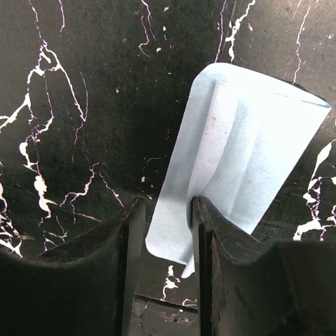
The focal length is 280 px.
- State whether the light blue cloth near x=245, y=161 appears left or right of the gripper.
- right
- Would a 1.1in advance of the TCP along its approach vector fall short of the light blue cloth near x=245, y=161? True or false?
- false
